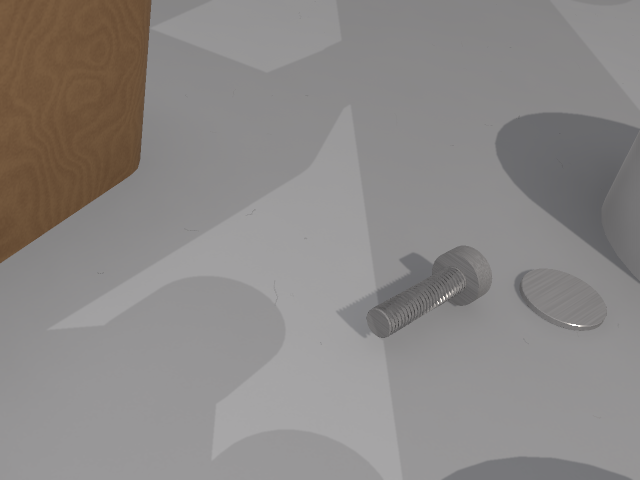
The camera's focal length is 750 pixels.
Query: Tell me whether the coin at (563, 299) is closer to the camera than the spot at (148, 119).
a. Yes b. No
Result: a.
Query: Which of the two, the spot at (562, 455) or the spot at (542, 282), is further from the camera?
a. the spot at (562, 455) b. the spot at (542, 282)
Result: b.
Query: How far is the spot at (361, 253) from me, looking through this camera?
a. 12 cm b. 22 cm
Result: b.
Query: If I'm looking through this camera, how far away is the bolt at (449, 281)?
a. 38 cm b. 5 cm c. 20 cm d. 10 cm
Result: c.
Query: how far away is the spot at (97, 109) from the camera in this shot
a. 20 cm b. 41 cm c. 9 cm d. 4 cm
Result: a.
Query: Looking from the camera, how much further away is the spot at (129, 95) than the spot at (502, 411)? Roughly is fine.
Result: 3 cm
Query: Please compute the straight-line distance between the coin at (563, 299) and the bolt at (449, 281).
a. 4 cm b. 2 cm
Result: a.
